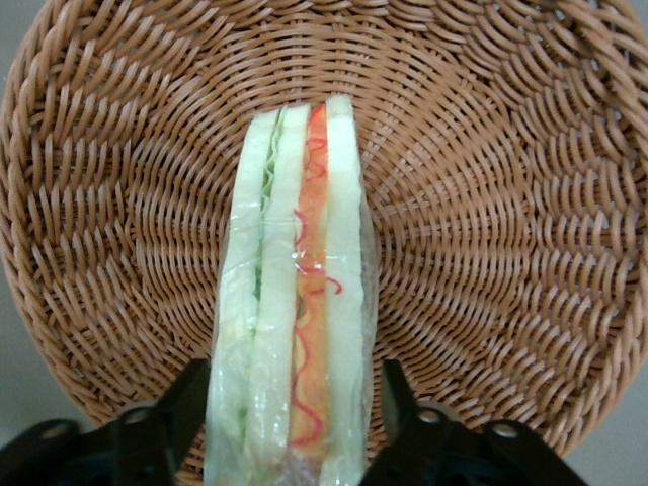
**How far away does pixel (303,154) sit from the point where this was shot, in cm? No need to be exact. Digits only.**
15

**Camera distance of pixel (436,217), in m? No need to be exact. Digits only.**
0.20

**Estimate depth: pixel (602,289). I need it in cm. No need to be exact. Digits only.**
17

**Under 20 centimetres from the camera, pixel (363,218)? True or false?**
true

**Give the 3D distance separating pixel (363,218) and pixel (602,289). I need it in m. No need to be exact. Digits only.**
0.11

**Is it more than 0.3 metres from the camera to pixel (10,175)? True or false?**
false

